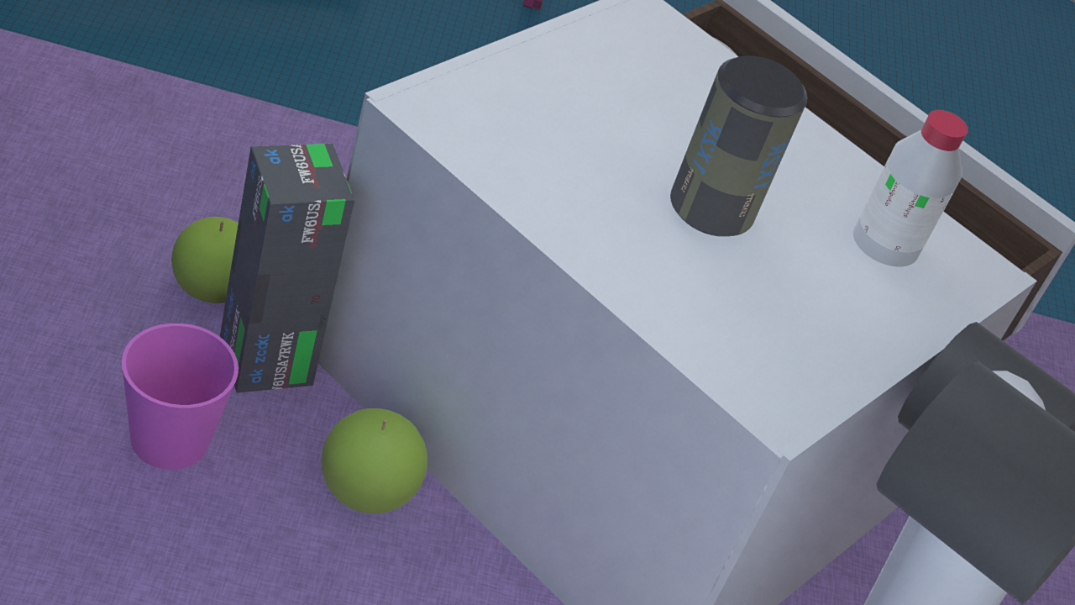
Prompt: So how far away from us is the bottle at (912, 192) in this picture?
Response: 4.0ft

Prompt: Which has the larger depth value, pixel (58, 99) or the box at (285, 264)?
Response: Pixel (58, 99)

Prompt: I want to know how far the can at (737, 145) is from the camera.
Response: 3.9ft

